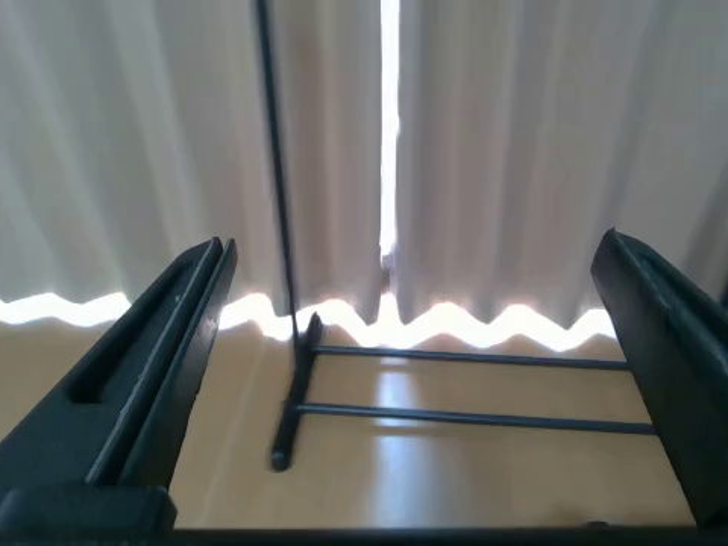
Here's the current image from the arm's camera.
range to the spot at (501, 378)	1048 mm.
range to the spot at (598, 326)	1143 mm.
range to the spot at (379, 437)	942 mm.
